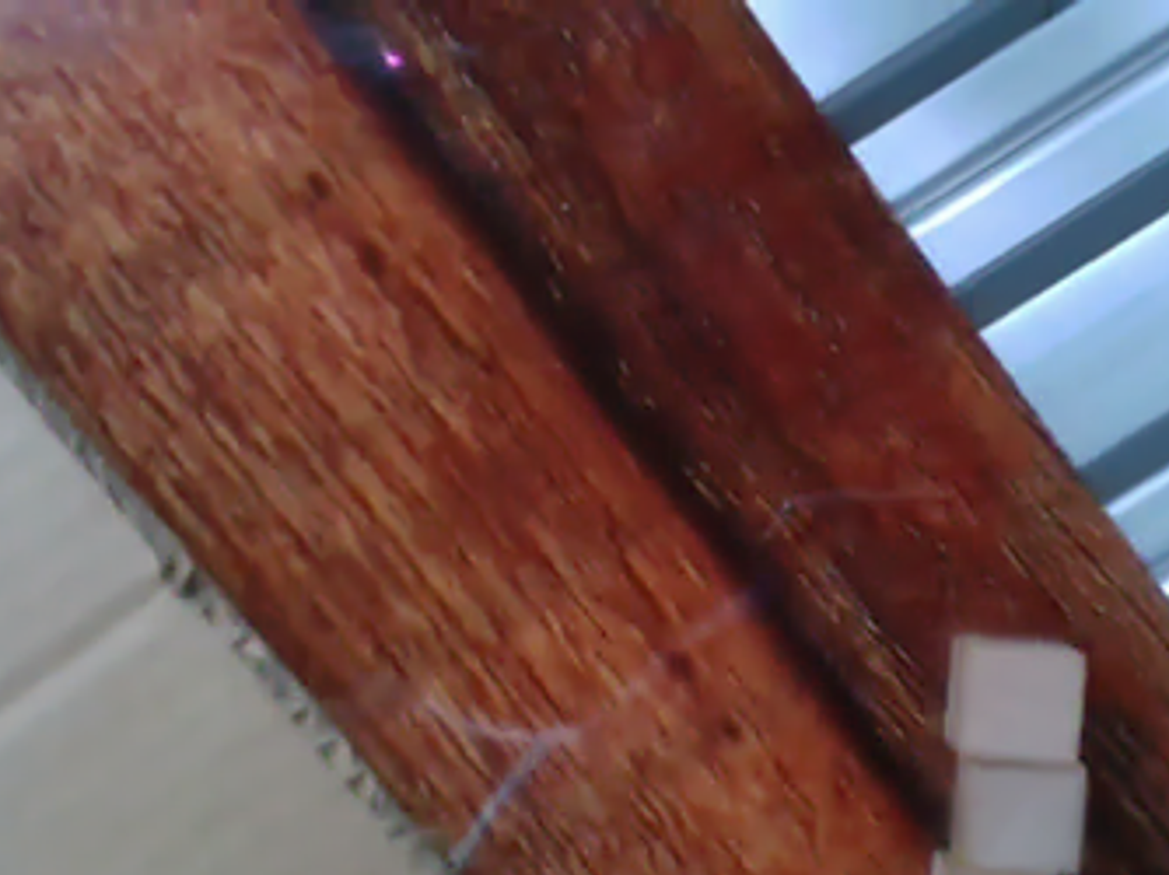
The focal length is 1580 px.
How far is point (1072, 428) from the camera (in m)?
0.287
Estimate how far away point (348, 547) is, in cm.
28.1
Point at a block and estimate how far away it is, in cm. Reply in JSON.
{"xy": [1016, 677], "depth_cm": 26.8}
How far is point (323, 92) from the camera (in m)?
0.277
